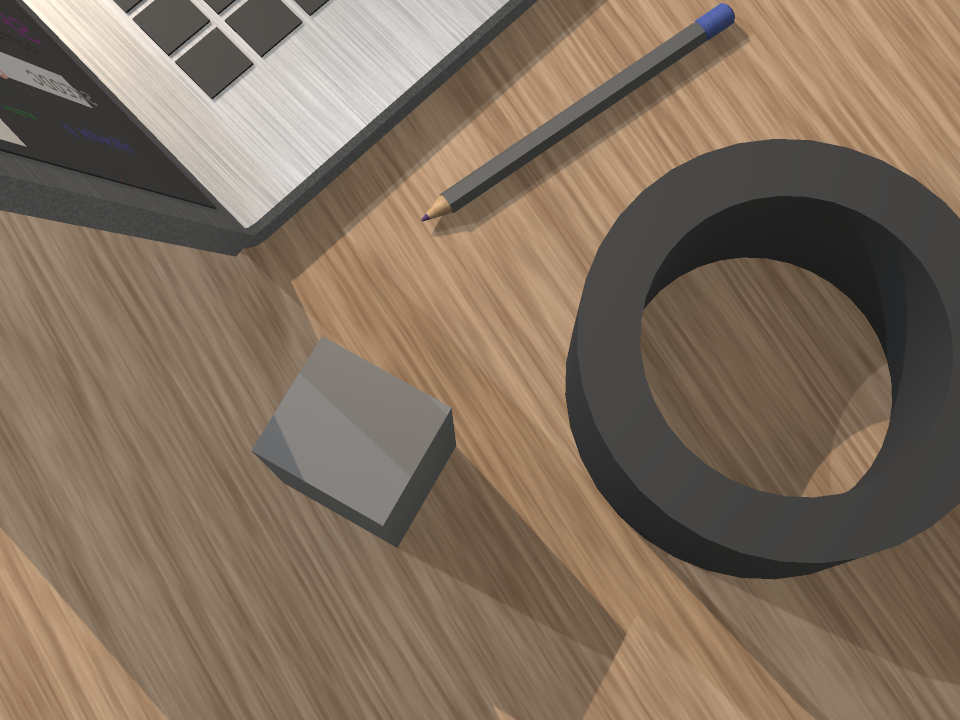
Tell me by how much the pencil @ <582, 111> is farther from the camera than the block @ <358, 441>. Answer in a sentence. The camera's distance to the pencil @ <582, 111> is greater than its distance to the block @ <358, 441> by 68 mm.
Estimate depth: pixel <739, 572>. Answer in a sentence. Pixel <739, 572> sits 334 mm from the camera.
Tell me the distance from the viewpoint to pixel <153, 351>. Answer in a sentence. The camera's distance to pixel <153, 351> comes out to 360 mm.
For this image, determine the depth of pixel <111, 23>. Answer in a sentence. The depth at pixel <111, 23> is 371 mm.
